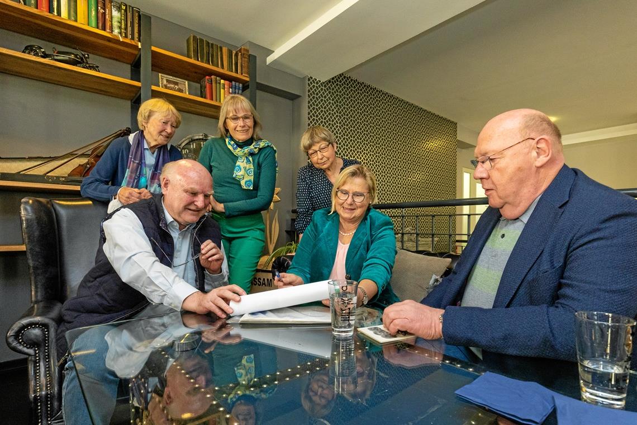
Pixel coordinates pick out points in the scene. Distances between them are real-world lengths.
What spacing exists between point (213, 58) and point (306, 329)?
3091mm

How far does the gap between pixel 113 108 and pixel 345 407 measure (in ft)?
11.3

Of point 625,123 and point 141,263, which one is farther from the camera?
point 625,123

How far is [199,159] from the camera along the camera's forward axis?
2182mm

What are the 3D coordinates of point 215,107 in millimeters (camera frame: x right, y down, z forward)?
(-1015, -1037, 3385)

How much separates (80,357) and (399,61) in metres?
4.65

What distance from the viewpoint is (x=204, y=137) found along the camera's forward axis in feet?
11.2

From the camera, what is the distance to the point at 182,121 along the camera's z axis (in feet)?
11.5

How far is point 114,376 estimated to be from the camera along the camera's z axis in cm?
73

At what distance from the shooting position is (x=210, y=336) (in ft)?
3.15

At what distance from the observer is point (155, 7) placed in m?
3.20

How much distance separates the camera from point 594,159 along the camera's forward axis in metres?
8.59

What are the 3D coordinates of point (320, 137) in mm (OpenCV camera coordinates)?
(13, -490, 2244)

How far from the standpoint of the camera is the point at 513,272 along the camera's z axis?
3.09ft

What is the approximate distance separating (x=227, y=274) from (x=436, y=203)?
5.03 ft

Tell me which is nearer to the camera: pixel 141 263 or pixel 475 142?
pixel 141 263

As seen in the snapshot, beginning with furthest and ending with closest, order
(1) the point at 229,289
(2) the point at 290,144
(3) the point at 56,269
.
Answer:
(2) the point at 290,144 → (3) the point at 56,269 → (1) the point at 229,289

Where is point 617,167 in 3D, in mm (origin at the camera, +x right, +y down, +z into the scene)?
(7153, -1075, 8172)

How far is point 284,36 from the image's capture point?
3775mm

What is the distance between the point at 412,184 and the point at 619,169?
585 cm

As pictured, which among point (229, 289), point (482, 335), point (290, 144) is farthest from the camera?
point (290, 144)

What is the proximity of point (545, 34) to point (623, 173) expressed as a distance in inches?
254
